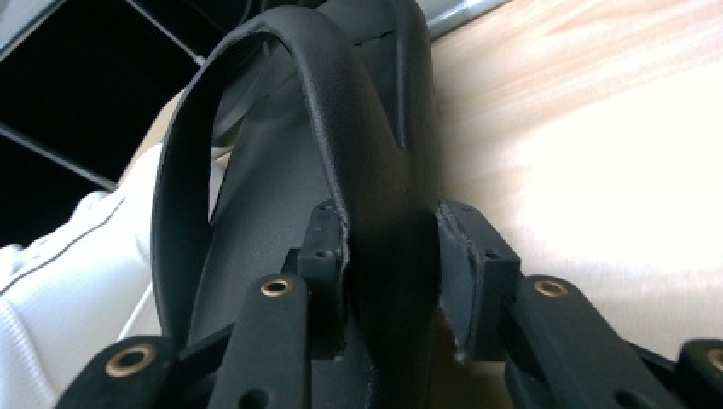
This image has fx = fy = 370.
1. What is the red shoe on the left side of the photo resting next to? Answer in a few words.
That shoe is white, beside a black sandal
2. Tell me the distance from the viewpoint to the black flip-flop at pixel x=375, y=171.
90 millimeters.
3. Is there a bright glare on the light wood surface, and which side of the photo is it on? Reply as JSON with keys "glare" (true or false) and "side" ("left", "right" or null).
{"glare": true, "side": "right"}
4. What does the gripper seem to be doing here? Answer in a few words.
Gripping a black sandal by its strap
